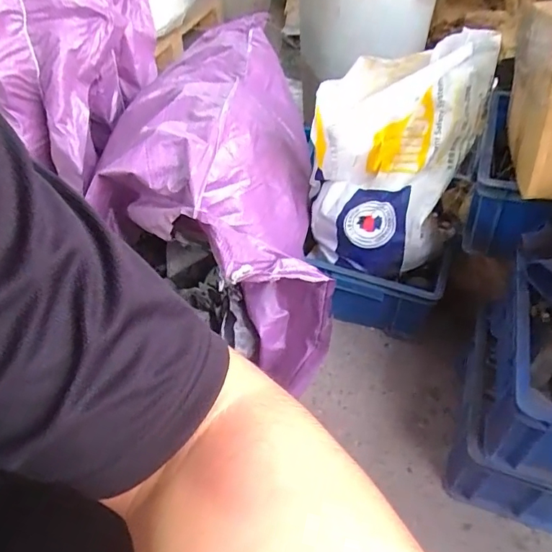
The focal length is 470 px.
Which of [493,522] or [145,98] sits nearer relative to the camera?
[493,522]

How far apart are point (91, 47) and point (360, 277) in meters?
0.627

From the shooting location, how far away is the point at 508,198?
0.653 m

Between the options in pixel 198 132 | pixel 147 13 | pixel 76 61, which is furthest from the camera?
pixel 147 13

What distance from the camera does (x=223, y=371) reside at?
231 mm

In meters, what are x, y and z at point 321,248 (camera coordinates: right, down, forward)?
(0.086, -0.051, 0.881)

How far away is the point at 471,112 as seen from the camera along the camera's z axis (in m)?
0.701

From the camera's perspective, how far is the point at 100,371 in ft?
0.633

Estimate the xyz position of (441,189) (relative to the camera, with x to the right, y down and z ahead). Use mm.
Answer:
(267, -139, 754)

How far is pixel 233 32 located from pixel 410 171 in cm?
66.1

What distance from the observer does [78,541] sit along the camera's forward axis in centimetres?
29.4

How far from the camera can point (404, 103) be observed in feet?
2.228

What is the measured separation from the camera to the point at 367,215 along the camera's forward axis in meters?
0.807

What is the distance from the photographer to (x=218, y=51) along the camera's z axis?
0.983 m

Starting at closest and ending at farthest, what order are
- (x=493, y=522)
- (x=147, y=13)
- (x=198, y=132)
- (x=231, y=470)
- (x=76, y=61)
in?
(x=231, y=470) < (x=198, y=132) < (x=493, y=522) < (x=76, y=61) < (x=147, y=13)

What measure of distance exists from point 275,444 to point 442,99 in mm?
646

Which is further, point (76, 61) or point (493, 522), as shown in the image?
point (76, 61)

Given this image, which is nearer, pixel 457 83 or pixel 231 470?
pixel 231 470

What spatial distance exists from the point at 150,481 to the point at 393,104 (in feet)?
2.064

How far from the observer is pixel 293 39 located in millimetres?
1660

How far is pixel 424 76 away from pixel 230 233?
353 millimetres

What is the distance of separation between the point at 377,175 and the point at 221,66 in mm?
402

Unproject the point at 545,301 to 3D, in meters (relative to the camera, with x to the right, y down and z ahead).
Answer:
(0.376, 0.036, 0.654)
